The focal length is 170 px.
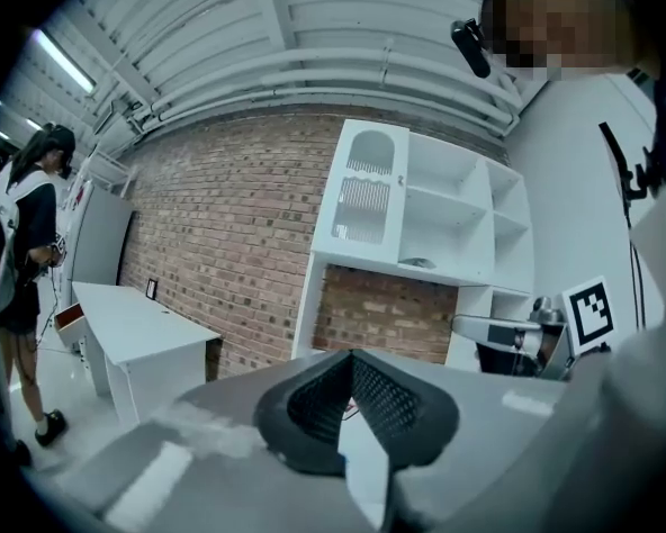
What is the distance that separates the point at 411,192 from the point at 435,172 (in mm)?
392

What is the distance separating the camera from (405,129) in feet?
1.95

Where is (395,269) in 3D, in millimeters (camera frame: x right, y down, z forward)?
(232, 11, 605)

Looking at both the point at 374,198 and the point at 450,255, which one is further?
the point at 450,255

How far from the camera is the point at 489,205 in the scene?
53.6cm

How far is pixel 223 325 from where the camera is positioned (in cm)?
90.4

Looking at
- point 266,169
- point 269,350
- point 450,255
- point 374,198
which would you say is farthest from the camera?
point 266,169

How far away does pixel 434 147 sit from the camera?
63.1 centimetres

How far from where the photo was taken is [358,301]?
846mm

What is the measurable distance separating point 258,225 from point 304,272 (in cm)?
40.7

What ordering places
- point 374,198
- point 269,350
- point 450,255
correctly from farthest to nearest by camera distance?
point 269,350 > point 450,255 > point 374,198

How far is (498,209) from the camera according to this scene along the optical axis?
27.76 inches

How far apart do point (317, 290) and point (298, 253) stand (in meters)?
0.26

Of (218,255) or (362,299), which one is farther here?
(218,255)

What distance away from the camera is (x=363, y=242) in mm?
557

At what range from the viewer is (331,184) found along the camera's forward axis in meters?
0.59

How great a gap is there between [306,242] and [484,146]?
156.9cm

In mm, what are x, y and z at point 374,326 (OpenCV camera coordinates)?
(206, 309, 823)

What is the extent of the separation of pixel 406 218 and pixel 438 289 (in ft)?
1.36

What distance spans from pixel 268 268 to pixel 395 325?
0.75 m

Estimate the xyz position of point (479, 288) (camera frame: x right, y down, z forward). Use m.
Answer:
(0.611, 0.097, 0.565)

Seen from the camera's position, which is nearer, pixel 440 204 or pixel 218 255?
pixel 440 204

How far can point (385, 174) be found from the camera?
0.58m
